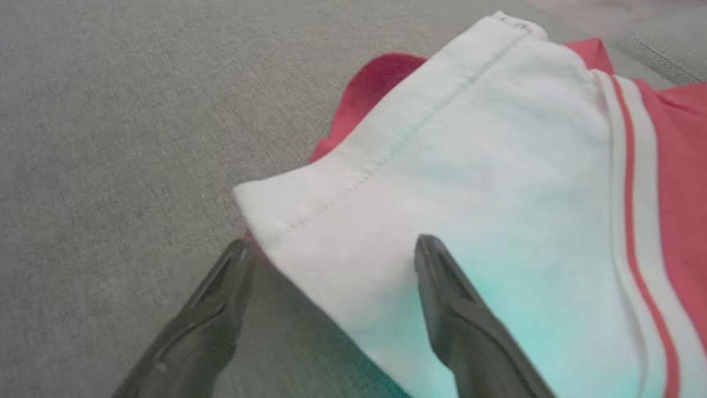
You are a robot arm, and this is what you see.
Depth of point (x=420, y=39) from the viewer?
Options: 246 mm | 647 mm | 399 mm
246 mm

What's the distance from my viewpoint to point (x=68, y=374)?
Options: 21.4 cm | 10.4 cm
10.4 cm

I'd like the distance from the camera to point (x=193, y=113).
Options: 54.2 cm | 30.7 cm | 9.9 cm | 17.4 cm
17.4 cm

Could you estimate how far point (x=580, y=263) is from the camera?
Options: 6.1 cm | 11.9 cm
11.9 cm

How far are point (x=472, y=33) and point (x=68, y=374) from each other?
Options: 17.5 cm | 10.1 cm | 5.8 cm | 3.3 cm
17.5 cm

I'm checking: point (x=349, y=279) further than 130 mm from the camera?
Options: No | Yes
No

